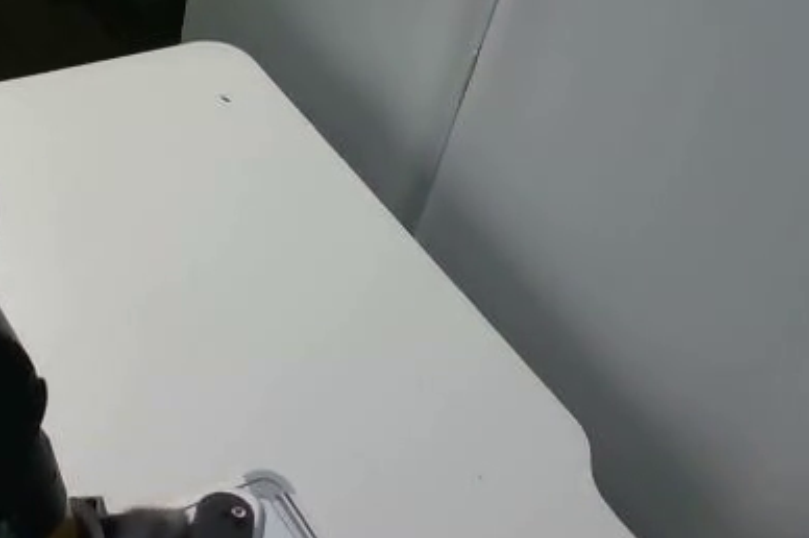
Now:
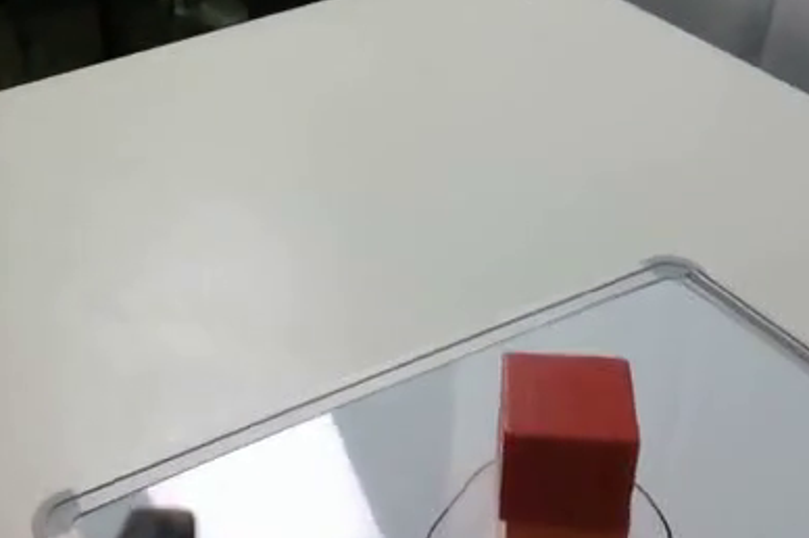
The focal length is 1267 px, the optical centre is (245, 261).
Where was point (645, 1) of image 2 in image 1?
[338, 119]
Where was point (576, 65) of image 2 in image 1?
[248, 209]
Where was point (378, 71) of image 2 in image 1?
[57, 190]
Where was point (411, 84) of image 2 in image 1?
[86, 211]
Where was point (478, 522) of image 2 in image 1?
out of view
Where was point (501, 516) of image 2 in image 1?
out of view
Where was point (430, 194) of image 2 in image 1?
[72, 361]
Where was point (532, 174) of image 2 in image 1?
[175, 345]
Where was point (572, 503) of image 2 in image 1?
out of view
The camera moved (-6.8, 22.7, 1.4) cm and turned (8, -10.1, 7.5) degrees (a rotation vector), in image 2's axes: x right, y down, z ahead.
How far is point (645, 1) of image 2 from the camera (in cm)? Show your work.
In image 1: (338, 119)
Lens distortion: small
Corrected for the turn = (338, 119) rotated by (-8, 10.1, -7.5) degrees = (558, 269)
Parallax in y = 269 − 1 = 268 px
Pixels from centre = 269 − 261 = 8 px
Depth = (focal length × move down − pixels from centre × move ahead) ÷ parallax = (1267 × 22.7 − 8 × 1.4) ÷ 268 = (28760.9 − 11.2) ÷ 268 = 28749.7 ÷ 268 = 107.3 cm
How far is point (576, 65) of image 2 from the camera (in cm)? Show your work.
In image 1: (248, 209)
Lens distortion: small
Corrected for the turn = (248, 209) rotated by (-8, 10.1, -7.5) degrees = (479, 372)
Parallax in y = 372 − 65 = 307 px
Pixels from centre = 372 − 261 = 111 px
Depth = (focal length × move down − pixels from centre × move ahead) ÷ parallax = (1267 × 22.7 − 111 × 1.4) ÷ 307 = (28760.9 − 155.4) ÷ 307 = 28605.5 ÷ 307 = 93.2 cm
